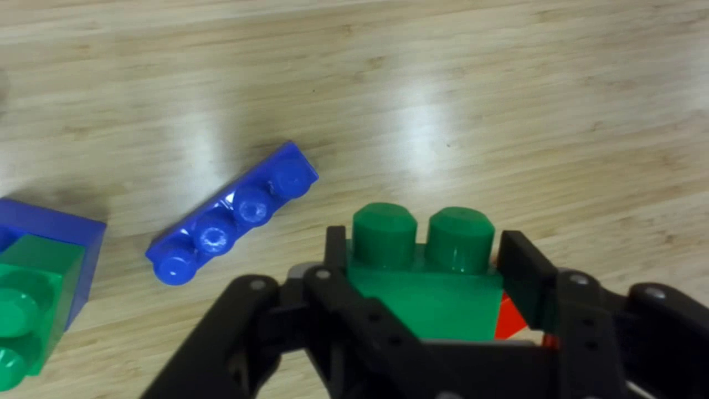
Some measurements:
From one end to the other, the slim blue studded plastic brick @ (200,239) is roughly 4.9 inches.
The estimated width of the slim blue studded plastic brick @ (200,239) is 1.3 inches.
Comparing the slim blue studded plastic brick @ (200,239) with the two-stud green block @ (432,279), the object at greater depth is the slim blue studded plastic brick.
